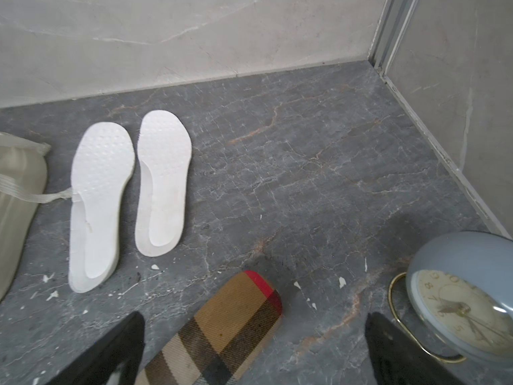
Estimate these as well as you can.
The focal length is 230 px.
To grasp the white insole at (164,147), what opening width is needed?
(A) 38 mm
(B) 63 mm
Answer: B
